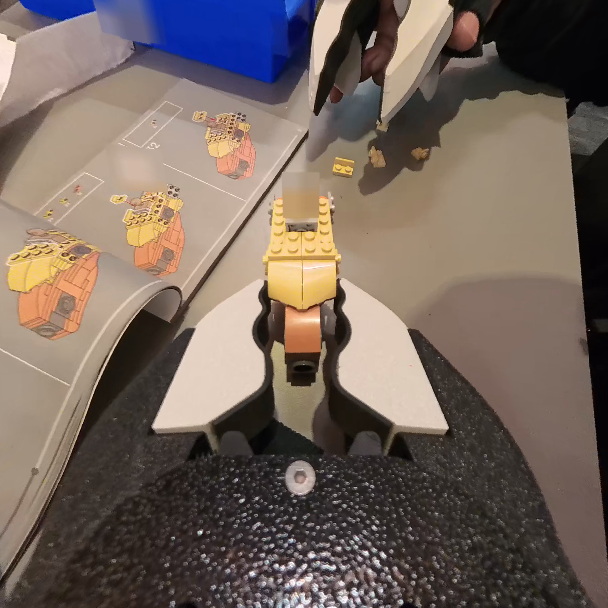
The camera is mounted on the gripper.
Which lies at the greater depth: the point at (x=492, y=387) or the point at (x=362, y=117)?
the point at (x=362, y=117)
Give the depth of the point at (x=459, y=219) relative to the camera. Give it in millimetres.
202 mm
From the camera, how far is the point at (x=299, y=258) (millimetres)?
121 mm
Please compute the straight-line distance between the point at (x=256, y=352) and the point at (x=492, y=387). Give it in millimetres.
155 mm
